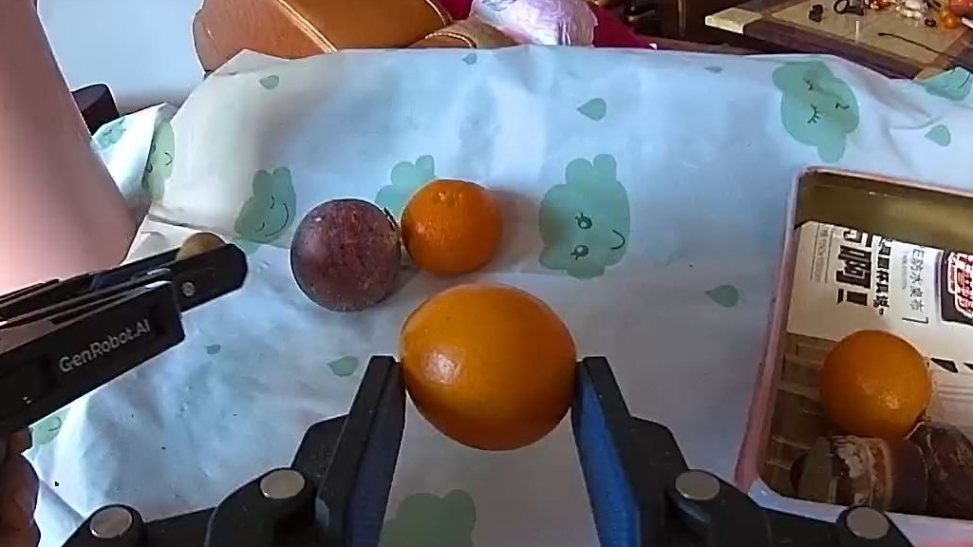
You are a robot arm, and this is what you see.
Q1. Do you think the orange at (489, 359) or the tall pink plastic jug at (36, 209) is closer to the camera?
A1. the orange

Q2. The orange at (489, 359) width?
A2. 3.5 centimeters

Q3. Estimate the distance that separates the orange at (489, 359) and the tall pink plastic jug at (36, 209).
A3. 32.3 centimeters

